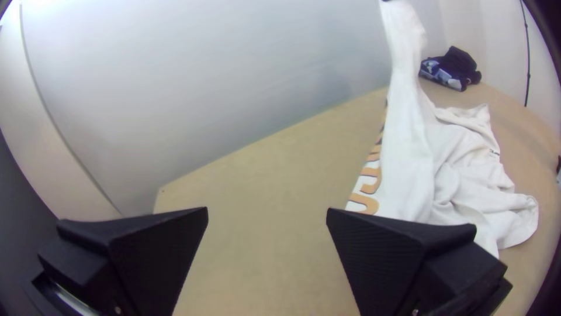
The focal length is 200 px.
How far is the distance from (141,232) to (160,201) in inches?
20.68

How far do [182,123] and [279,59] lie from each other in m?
0.37

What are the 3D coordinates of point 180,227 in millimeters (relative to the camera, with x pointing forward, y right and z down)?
(78, -37, 28)

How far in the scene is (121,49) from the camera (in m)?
0.44

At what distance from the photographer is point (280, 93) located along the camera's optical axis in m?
0.63

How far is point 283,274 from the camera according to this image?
24.8 centimetres

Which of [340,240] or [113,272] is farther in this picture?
[340,240]

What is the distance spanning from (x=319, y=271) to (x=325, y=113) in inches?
17.29

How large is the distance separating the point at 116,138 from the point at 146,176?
0.19m

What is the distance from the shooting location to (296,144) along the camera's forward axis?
0.48 meters

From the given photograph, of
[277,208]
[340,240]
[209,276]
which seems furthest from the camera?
[277,208]

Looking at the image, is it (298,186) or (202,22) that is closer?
(298,186)

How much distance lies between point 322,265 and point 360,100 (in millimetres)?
488

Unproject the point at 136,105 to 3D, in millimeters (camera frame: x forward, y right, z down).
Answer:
(542, -425, -186)

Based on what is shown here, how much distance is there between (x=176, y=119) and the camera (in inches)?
23.66

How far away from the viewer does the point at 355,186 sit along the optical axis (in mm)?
310

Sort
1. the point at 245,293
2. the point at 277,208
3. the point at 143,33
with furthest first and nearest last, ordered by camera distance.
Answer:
the point at 143,33 > the point at 277,208 > the point at 245,293

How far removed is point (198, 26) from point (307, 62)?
0.36 meters

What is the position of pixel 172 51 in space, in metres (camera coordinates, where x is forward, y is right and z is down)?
(0.491, -0.279, -0.329)

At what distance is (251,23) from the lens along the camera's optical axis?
498mm

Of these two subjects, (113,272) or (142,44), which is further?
(142,44)

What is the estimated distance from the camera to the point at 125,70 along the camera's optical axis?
474mm

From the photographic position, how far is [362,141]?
40.4cm
